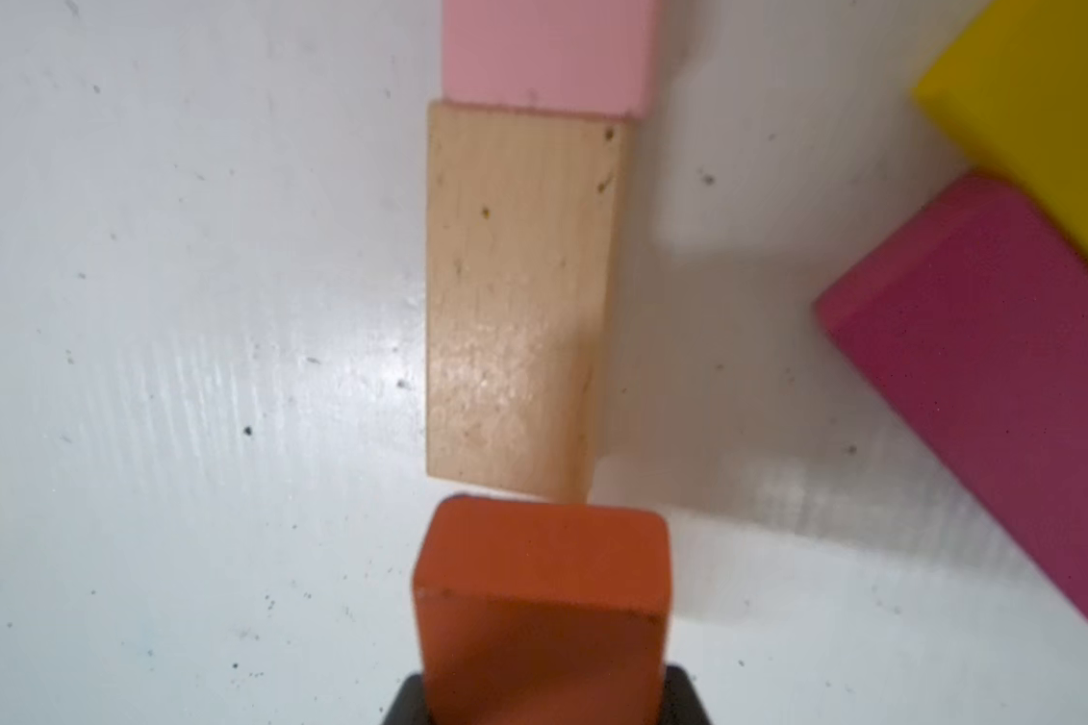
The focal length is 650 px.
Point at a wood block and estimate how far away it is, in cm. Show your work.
Pixel: (527, 174)
Endpoints: (428, 293), (607, 312)
Size in the image = √((607 - 428)² + (312 - 293)²) = 180 px
Real size ≈ 2.9 cm
Distance from the camera = focal length · real size / size in the image = 650 · 2.9 / 180 = 10.5 cm
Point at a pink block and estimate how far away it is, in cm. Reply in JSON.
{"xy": [982, 326], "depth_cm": 8.9}
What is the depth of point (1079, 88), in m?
0.079
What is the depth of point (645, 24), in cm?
8.7
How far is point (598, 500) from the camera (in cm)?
12.5
